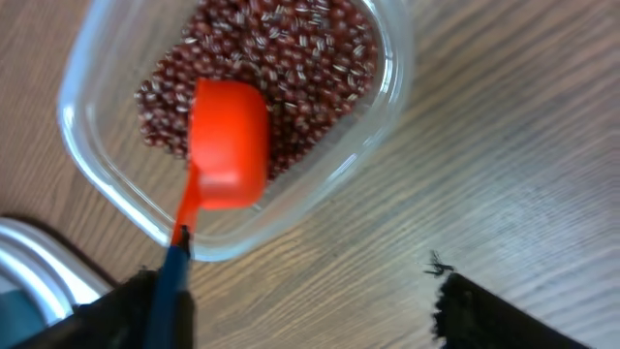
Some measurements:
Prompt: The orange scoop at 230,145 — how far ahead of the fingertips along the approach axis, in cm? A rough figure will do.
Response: 6 cm

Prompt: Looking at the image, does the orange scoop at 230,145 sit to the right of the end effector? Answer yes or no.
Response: no

